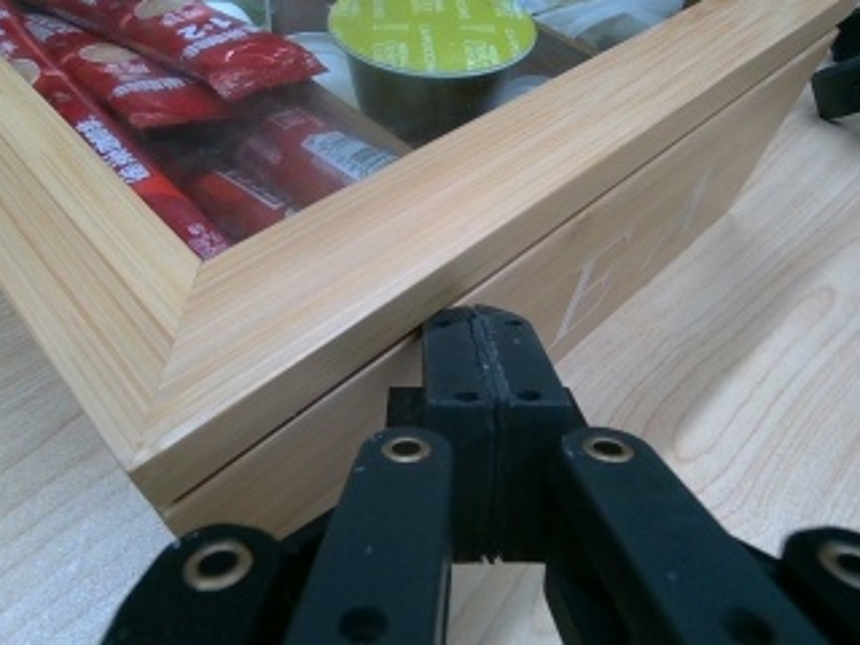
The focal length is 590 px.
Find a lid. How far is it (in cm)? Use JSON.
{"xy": [415, 36], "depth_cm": 14.2}
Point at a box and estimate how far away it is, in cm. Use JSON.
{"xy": [229, 356], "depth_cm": 7.7}
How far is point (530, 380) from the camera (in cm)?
7.8
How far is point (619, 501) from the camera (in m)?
0.06
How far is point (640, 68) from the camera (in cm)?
12.5
